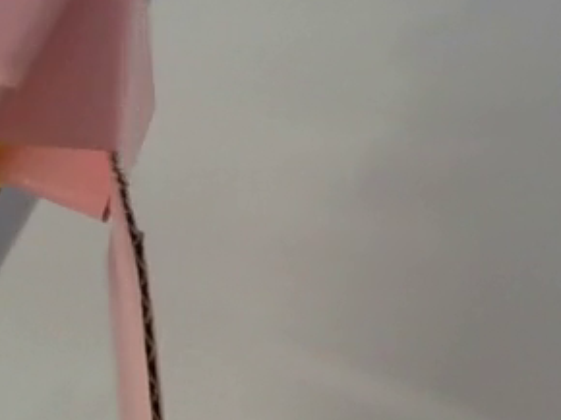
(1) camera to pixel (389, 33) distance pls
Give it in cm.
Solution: 50.1
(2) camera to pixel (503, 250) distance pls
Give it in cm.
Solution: 37.2
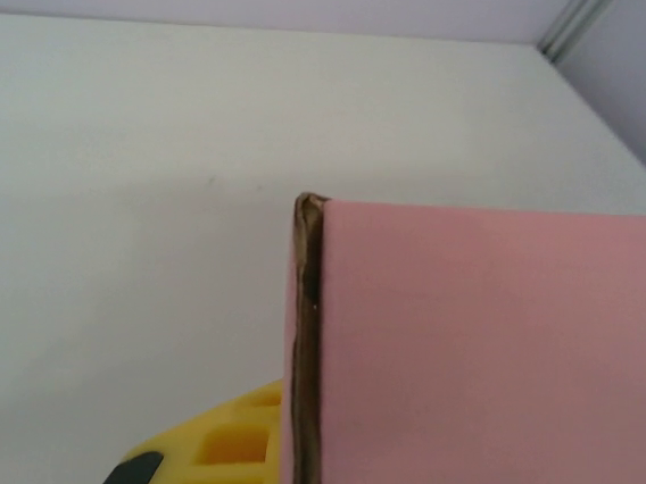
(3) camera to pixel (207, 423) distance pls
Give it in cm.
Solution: 7.2
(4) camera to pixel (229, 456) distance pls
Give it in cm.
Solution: 7.3
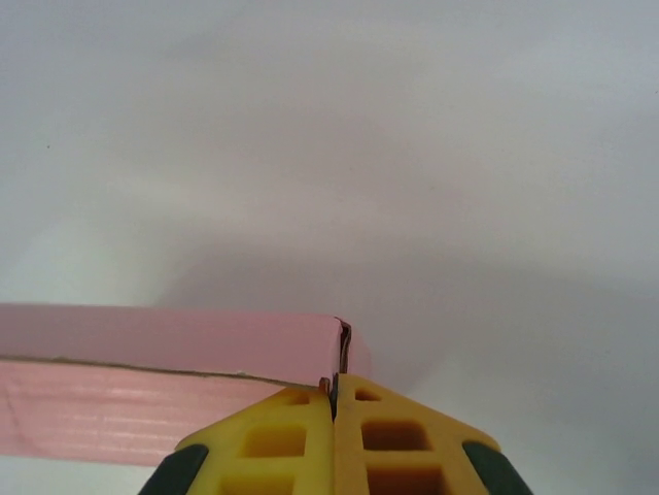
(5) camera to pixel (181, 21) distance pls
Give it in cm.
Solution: 31.8
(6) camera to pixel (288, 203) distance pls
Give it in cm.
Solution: 24.3
